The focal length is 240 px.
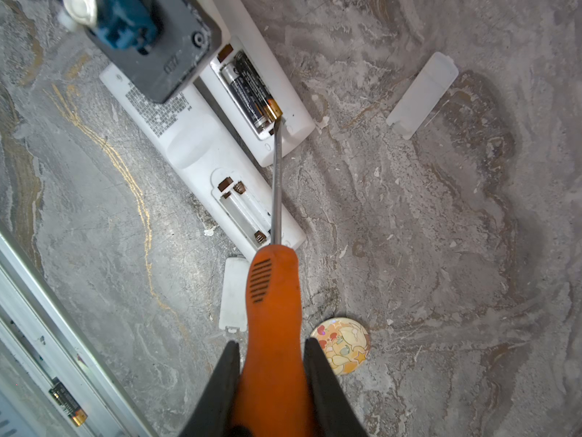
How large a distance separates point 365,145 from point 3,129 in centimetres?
28.3

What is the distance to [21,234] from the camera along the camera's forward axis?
0.589 ft

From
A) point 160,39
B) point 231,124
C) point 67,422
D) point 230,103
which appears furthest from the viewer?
point 67,422

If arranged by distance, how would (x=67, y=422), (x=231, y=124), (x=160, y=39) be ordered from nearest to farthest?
(x=160, y=39)
(x=231, y=124)
(x=67, y=422)

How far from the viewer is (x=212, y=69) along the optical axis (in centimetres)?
16.1

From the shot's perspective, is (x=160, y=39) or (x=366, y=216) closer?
(x=160, y=39)

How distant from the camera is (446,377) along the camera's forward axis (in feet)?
0.856

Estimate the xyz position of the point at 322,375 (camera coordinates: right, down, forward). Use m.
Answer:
(0.009, 0.044, 0.074)

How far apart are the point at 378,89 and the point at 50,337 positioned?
34.4 centimetres

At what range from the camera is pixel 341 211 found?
21.3 cm

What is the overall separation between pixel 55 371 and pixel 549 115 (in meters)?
0.477

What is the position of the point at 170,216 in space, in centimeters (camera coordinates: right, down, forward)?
(-10.1, -0.1, 19.4)

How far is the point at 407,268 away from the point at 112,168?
0.264 meters

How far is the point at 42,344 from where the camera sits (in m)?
0.199

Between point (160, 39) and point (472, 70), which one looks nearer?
point (160, 39)

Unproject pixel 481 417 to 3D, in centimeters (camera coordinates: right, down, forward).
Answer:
(19.5, 19.3, 27.6)

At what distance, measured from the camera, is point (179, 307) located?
0.688ft

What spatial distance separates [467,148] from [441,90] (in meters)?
0.052

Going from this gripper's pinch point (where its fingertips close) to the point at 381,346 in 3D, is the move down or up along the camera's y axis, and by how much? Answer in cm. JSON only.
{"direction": "down", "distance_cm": 6.6}

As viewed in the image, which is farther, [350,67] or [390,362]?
[390,362]

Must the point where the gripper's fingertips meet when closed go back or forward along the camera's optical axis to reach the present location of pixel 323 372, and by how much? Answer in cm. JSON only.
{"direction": "back", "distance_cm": 1.9}

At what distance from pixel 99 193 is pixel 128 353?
138 mm

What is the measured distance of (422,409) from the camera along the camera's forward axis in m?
0.265

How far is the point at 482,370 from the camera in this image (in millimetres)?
265

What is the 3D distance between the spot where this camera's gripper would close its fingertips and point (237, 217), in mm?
103

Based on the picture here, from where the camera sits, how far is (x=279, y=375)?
7.0 cm

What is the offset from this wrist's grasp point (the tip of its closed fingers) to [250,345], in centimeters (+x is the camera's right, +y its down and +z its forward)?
(-0.3, -1.1, -1.7)
